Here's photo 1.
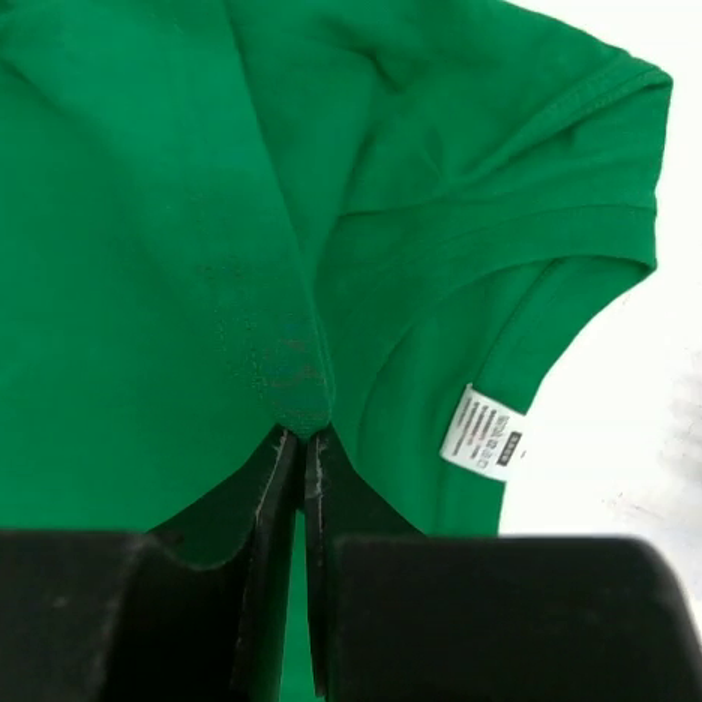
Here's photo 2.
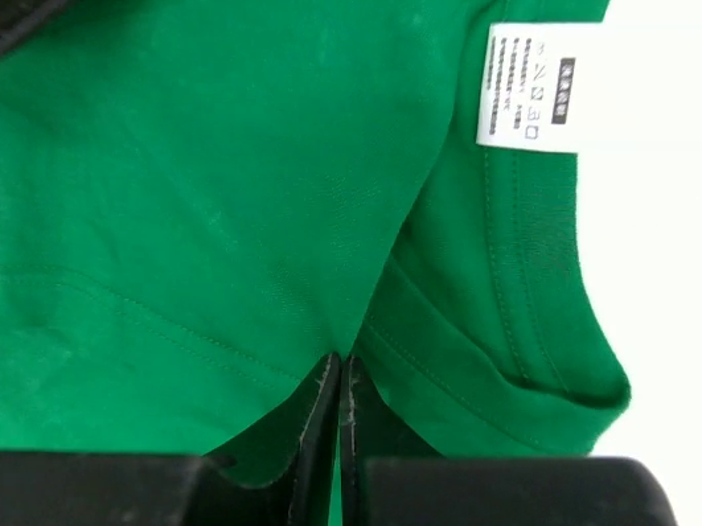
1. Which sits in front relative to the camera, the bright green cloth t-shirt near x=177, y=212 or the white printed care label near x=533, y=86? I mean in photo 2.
The white printed care label
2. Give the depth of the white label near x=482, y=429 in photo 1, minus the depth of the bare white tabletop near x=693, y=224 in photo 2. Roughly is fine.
8 centimetres
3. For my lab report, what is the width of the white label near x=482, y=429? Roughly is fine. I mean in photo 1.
Roughly 3 centimetres
